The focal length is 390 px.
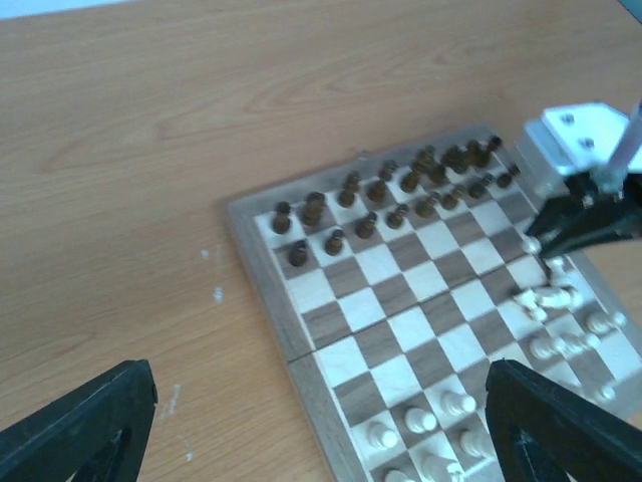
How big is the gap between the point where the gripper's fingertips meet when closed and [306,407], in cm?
19.9

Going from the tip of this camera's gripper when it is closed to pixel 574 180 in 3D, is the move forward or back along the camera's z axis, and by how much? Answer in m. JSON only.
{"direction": "forward", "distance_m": 0.119}

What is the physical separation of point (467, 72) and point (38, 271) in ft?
1.64

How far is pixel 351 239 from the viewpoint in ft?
1.10

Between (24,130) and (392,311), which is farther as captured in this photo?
(24,130)

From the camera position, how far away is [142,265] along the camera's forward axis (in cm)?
32.9

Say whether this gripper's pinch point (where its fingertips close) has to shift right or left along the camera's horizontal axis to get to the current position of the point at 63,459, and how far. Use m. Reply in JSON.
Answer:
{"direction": "left", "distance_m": 0.043}

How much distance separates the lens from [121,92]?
0.40 metres

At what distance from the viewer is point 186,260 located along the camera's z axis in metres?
0.34

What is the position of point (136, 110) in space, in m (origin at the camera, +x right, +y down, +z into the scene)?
(-0.182, -0.133, 0.393)

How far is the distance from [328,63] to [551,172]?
312 mm

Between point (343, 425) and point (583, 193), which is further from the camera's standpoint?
point (343, 425)

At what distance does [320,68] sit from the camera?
1.468 ft

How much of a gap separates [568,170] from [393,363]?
175mm

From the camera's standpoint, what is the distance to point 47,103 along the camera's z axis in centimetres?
38.3

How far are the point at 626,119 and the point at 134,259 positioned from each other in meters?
0.36

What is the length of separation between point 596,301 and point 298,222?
270 millimetres

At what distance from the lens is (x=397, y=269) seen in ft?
1.08

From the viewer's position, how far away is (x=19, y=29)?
1.365 ft

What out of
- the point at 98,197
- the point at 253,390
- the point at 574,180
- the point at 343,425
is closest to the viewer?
the point at 574,180

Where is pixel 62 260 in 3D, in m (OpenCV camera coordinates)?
(-0.211, 0.015, 0.323)

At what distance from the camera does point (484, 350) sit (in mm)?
310

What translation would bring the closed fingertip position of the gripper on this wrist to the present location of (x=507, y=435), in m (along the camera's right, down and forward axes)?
(0.040, 0.007, -0.011)

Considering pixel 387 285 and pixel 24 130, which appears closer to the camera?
pixel 387 285

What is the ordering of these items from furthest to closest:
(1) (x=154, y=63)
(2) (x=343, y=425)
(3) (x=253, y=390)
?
1. (1) (x=154, y=63)
2. (3) (x=253, y=390)
3. (2) (x=343, y=425)

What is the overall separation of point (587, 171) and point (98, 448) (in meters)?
0.24

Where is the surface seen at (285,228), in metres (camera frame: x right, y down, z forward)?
(-0.026, -0.012, 0.324)
